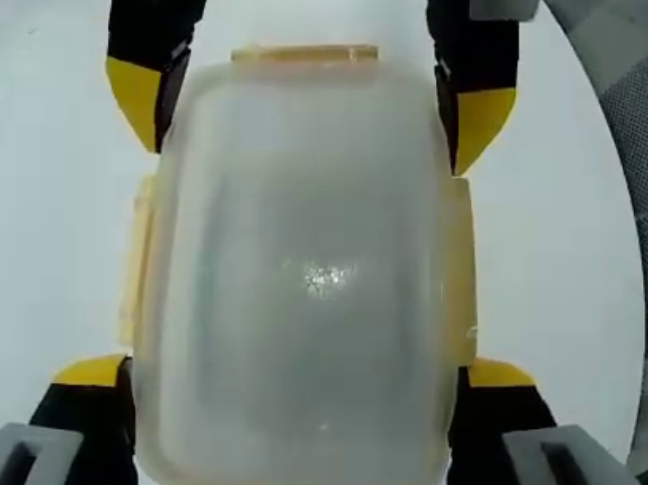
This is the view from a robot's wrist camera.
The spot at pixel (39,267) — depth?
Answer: 18.1 cm.
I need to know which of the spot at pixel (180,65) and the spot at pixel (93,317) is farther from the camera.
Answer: The spot at pixel (93,317).
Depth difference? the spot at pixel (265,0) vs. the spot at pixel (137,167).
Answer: 3.2 cm.
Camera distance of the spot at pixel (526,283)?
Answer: 17.2 cm.
